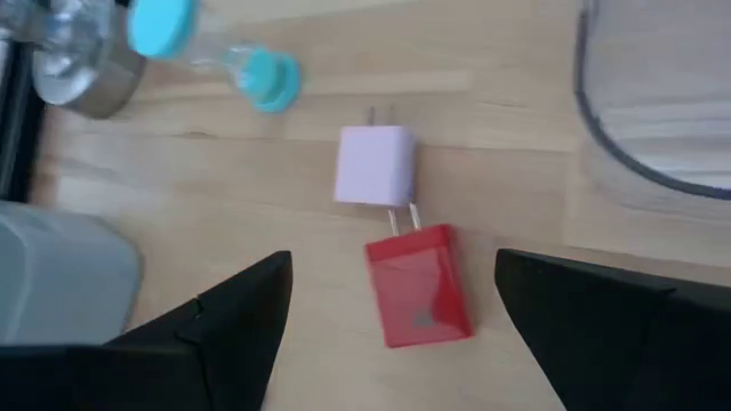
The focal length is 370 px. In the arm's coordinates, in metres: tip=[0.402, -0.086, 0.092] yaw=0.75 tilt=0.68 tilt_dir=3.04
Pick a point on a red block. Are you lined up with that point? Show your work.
Red block: at (422, 284)
Going straight down, the gripper lands at: (472, 261)
Gap right in the picture: about -0.019 m
Gap up in the picture: about -0.011 m
Picture right, in the arm's axes = (cos(yaw), sin(yaw)) = (cos(0.75), sin(0.75)) = (0.732, 0.682)
Picture up, in the arm's axes = (-sin(yaw), cos(yaw)) = (-0.682, 0.732)
Move = gap right * picture right + gap up * picture up = -0.019 * (0.732, 0.682) + (-0.011) * (-0.682, 0.732) = (-0.006, -0.021) m
New position = tip + move = (0.402, -0.086) + (-0.006, -0.021) = (0.396, -0.107) m
Length of the move = sqrt((-0.006)^2 + (-0.021)^2) = 0.022 m
Lined up (within 0.02 m)? 0.022 >= 0.02, so no
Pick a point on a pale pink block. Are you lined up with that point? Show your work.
Pale pink block: at (377, 166)
Going straight down, the gripper lands at: (472, 261)
Gap right in the picture: about -0.043 m
Gap up in the picture: about 0.051 m
Picture right, in the arm's axes = (cos(yaw), sin(yaw)) = (cos(0.75), sin(0.75)) = (0.732, 0.682)
Picture up, in the arm's axes = (-sin(yaw), cos(yaw)) = (-0.682, 0.732)
Move = gap right * picture right + gap up * picture up = -0.043 * (0.732, 0.682) + 0.051 * (-0.682, 0.732) = (-0.066, 0.008) m
New position = tip + move = (0.402, -0.086) + (-0.066, 0.008) = (0.336, -0.078) m
Length of the move = sqrt((-0.066)^2 + 0.008^2) = 0.066 m
Lined up (within 0.02 m)? 0.066 >= 0.02, so no
